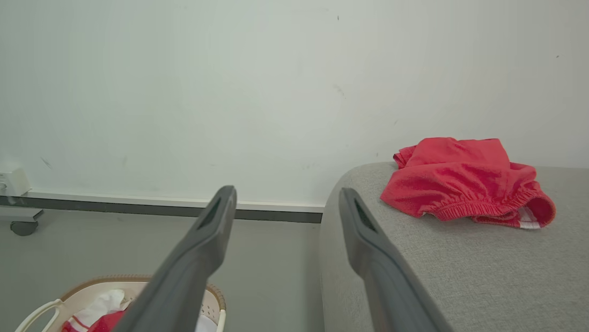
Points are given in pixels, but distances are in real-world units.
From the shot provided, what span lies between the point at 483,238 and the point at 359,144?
1.553 ft

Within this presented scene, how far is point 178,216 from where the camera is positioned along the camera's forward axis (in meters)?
0.869

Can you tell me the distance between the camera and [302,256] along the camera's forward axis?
738 mm

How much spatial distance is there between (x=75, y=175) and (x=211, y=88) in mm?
558

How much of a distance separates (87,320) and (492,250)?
63.0 centimetres

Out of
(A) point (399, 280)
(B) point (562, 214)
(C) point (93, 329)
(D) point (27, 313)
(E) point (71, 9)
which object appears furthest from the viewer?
(E) point (71, 9)

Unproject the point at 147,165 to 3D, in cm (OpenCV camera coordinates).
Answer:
(-45.2, -0.3, 79.1)

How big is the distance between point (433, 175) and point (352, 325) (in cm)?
19.9

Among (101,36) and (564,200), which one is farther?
(101,36)

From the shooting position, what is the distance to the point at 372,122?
28.23 inches

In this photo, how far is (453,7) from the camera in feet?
1.949

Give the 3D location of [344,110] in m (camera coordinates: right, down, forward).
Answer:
(0.132, -0.147, 0.705)

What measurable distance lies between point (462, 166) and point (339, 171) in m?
0.473

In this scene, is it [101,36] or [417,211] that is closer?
[417,211]

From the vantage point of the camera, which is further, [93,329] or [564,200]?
[93,329]

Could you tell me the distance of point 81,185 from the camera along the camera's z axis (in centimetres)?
82.8

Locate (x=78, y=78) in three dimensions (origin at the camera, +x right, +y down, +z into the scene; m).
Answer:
(-0.582, -0.236, 0.682)

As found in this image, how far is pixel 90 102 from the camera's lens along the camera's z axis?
2.327 feet

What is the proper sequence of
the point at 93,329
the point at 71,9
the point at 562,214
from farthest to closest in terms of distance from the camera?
the point at 71,9 → the point at 93,329 → the point at 562,214

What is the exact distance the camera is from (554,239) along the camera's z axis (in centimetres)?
28.2

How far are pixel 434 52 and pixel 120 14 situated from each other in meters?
0.761

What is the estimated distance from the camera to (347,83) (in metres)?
0.674

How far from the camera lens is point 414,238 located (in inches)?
12.35
